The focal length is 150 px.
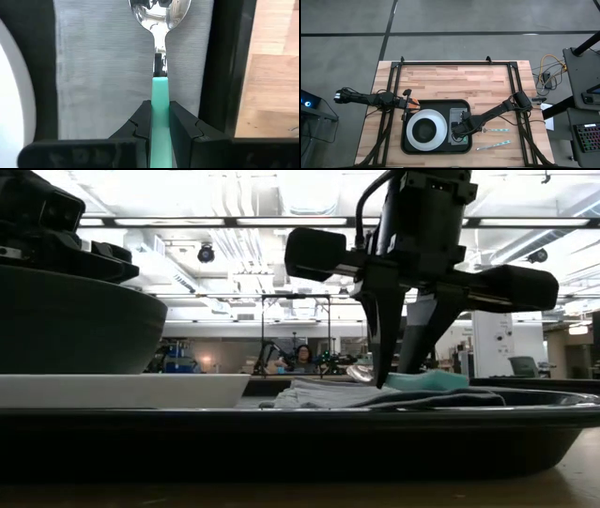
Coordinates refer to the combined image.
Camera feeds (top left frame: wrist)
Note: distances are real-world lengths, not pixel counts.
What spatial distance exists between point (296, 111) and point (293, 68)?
0.04 metres

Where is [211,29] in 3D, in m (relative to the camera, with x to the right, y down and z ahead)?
(0.045, -0.039, 0.108)

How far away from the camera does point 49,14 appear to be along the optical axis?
5.18 inches

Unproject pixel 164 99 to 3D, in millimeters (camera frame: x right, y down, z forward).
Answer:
(10, 10, 97)

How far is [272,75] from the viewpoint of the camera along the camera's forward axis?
0.378 ft

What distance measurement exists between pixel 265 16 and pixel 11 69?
19.4 cm

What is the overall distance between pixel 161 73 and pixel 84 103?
7.7cm

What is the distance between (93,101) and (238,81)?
114mm

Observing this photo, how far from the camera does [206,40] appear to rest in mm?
108

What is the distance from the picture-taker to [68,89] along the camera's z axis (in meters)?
0.13

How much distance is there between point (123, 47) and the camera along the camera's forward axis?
0.397ft

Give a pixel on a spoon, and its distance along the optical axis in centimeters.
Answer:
(159, 55), 10.1 centimeters

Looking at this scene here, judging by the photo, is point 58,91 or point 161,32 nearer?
point 161,32

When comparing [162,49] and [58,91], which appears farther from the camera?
[58,91]

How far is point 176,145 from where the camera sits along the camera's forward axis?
81 mm

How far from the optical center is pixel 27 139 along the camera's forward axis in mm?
133

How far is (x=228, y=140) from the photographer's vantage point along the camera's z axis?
0.04 meters
